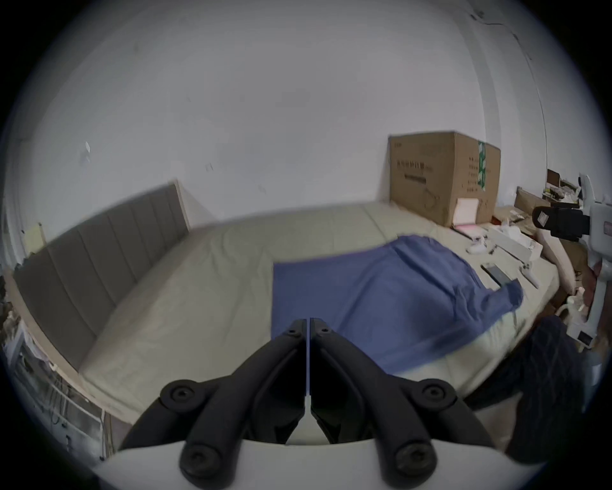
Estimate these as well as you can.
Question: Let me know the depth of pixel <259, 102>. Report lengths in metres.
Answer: Roughly 0.885m

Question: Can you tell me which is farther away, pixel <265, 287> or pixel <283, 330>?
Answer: Pixel <265, 287>

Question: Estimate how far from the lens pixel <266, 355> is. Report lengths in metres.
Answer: Roughly 0.071m

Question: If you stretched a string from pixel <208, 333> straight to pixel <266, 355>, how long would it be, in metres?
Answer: Roughly 0.387m

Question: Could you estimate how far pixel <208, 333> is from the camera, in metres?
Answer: Roughly 0.354m

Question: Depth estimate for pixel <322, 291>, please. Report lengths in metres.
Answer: Roughly 0.464m

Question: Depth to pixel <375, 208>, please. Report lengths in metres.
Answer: Roughly 1.082m

